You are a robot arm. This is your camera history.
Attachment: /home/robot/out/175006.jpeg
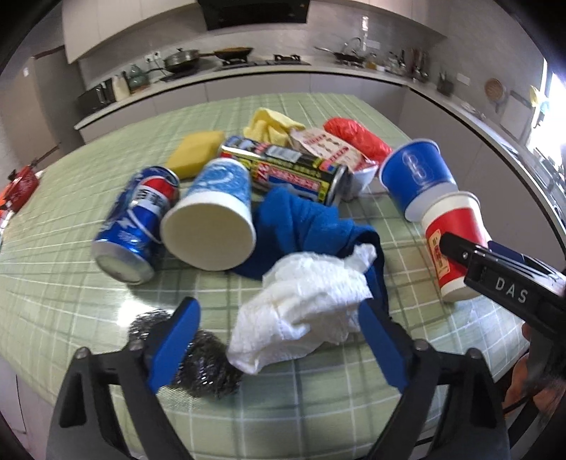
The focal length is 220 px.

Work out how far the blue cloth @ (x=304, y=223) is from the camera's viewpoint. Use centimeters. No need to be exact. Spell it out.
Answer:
fifteen centimetres
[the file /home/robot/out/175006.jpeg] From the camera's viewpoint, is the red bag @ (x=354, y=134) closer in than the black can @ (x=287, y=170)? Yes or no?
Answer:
no
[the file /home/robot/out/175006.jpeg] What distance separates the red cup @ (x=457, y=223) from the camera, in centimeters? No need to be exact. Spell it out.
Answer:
thirteen centimetres
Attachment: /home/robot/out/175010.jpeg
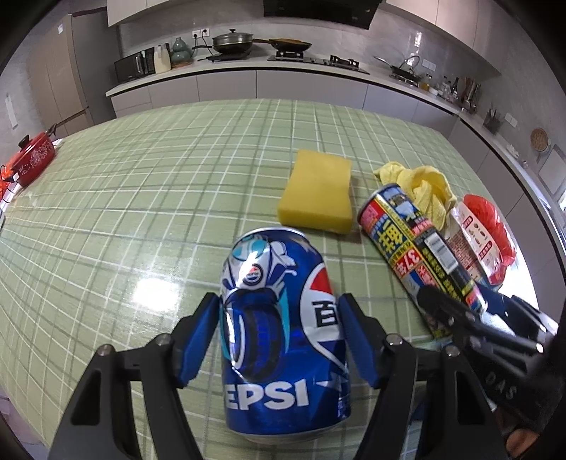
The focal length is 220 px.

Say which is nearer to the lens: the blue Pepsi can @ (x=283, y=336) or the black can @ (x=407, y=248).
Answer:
the blue Pepsi can
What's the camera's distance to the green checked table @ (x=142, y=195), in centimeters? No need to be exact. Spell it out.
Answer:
twenty-one centimetres
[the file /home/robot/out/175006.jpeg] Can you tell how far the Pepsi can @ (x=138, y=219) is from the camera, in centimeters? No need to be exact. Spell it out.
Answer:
fifteen centimetres
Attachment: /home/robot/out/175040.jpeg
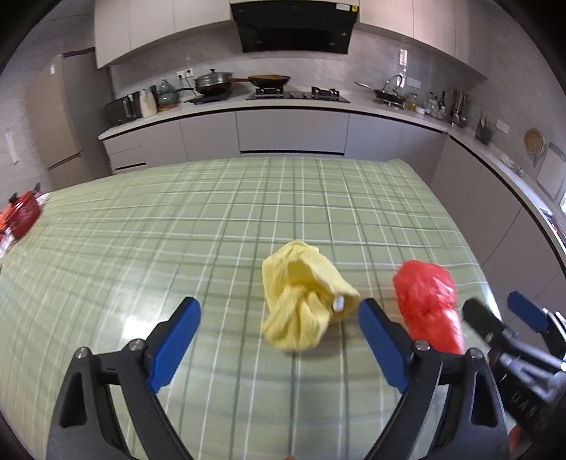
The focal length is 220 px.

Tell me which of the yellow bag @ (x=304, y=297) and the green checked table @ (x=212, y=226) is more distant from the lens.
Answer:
the green checked table
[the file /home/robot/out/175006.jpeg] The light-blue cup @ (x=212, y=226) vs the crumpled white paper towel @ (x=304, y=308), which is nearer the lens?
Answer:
the crumpled white paper towel
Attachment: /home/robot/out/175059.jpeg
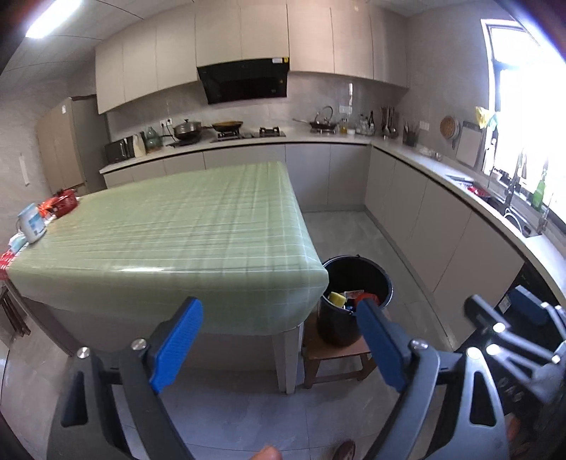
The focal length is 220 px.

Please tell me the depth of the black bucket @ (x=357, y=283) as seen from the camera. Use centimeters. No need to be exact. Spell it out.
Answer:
seventy-two centimetres
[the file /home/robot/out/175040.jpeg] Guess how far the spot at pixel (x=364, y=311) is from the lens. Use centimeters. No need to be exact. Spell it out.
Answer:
ten centimetres
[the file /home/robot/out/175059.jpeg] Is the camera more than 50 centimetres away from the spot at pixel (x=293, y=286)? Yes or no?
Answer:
no
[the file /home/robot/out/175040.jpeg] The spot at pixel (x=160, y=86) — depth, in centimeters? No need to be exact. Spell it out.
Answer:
one hundred thirty-seven centimetres
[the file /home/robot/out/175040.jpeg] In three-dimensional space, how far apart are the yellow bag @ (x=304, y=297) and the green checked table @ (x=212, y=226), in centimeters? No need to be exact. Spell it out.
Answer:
eighteen centimetres
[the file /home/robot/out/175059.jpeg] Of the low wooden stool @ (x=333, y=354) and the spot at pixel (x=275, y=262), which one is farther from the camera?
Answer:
the low wooden stool @ (x=333, y=354)
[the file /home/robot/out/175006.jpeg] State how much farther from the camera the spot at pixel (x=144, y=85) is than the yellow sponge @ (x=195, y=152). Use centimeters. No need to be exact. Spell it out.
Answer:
one hundred five centimetres
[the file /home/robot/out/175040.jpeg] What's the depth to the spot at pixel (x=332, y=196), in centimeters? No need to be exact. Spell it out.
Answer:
thirty-two centimetres
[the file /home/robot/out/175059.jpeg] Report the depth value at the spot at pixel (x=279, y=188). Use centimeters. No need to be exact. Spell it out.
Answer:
sixty-eight centimetres
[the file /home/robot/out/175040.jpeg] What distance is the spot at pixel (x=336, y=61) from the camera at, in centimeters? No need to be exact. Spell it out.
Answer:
one hundred thirty centimetres
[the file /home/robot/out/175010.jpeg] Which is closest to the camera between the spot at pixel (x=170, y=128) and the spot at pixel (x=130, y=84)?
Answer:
the spot at pixel (x=170, y=128)
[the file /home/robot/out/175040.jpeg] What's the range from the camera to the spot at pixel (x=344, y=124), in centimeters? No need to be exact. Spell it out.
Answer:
one hundred twenty-seven centimetres
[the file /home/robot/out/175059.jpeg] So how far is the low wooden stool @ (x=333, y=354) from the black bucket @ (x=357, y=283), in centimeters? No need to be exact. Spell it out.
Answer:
twenty-six centimetres
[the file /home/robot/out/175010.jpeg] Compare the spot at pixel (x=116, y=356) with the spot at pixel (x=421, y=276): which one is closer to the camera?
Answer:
the spot at pixel (x=116, y=356)
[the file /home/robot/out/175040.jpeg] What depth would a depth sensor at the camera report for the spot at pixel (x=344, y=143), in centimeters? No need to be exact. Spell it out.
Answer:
one hundred thirty-eight centimetres
